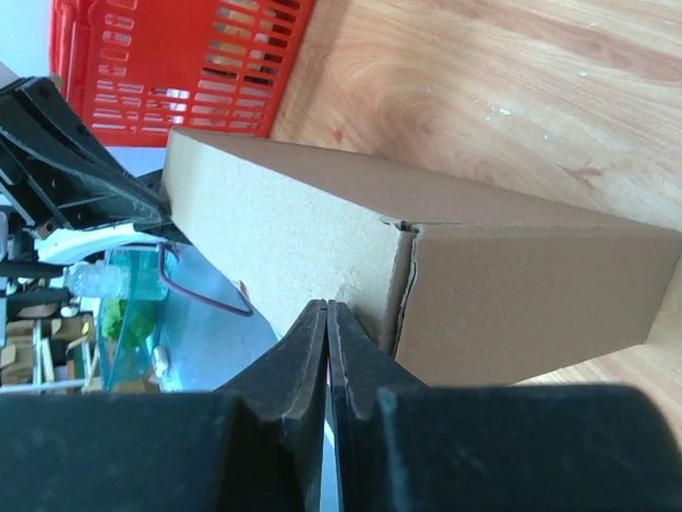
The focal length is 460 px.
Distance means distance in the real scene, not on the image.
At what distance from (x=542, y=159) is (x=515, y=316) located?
0.169 m

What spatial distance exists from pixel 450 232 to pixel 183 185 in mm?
217

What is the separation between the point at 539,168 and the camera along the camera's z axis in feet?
0.957

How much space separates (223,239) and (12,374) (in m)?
4.774

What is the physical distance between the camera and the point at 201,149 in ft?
0.875

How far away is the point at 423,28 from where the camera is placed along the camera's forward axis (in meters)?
0.378

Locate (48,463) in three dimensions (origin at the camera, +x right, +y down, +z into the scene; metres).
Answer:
(-0.020, 0.014, 0.031)

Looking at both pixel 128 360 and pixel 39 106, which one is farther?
pixel 128 360

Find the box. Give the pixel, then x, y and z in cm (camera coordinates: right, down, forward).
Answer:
(484, 267), at (4.4, 0.3, 14.0)

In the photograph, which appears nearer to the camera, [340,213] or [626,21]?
[340,213]

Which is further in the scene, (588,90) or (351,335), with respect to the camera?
(588,90)

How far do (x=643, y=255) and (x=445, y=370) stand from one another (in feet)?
0.400

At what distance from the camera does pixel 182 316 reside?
87.3cm

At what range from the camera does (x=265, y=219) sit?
7.52 inches

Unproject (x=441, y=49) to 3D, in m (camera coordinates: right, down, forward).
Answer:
(0.080, -0.164, 0.361)

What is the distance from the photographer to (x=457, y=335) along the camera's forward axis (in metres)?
0.143

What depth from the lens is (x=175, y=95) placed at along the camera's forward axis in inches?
19.76

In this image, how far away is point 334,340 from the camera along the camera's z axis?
0.355 ft
